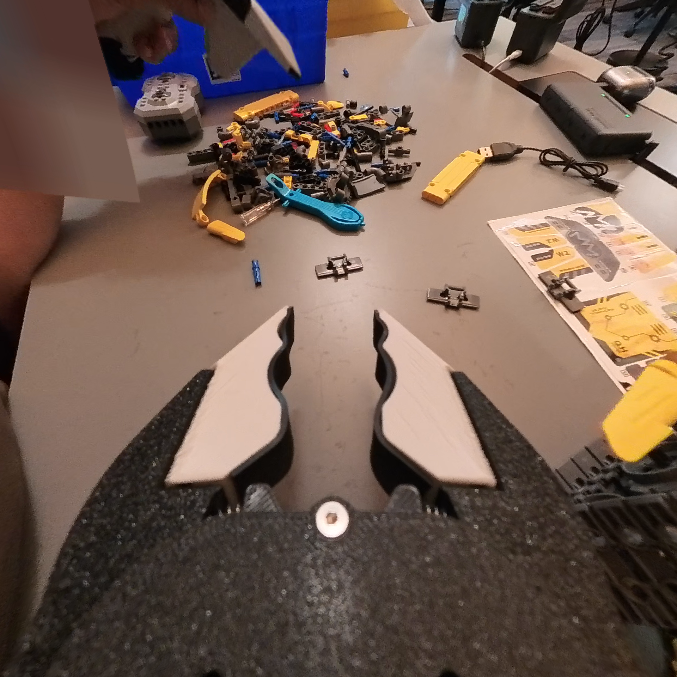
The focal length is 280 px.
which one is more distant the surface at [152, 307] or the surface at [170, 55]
surface at [170, 55]
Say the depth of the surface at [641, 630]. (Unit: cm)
12.4
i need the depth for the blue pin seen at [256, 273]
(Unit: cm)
22.5
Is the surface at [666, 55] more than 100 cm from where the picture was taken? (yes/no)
yes
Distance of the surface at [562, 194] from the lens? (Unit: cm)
27.6
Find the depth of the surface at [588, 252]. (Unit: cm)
23.7
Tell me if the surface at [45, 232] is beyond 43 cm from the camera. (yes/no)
no
